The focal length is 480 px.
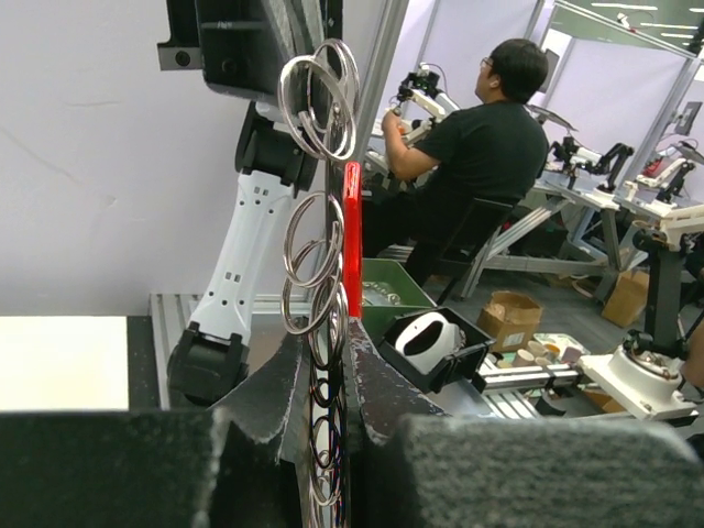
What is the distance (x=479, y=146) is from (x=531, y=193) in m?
1.664

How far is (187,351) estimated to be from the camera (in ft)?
1.675

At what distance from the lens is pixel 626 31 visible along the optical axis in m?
3.295

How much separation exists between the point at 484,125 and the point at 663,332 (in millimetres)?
1177

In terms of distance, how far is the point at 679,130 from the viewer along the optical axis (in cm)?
354.8

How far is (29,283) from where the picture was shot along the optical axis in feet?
2.306

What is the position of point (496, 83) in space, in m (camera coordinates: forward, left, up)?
(1.914, -0.574, 0.719)

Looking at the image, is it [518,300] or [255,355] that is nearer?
[255,355]

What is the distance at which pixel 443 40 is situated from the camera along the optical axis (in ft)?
10.292

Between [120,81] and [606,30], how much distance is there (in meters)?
3.641

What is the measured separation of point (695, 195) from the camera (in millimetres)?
3611

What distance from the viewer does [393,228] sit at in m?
2.295

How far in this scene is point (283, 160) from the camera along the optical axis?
1.634 ft

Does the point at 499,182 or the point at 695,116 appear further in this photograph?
the point at 695,116

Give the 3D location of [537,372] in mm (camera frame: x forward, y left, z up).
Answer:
(888, -342, -200)

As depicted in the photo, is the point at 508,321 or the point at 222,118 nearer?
the point at 222,118

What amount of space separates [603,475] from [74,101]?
73.9cm
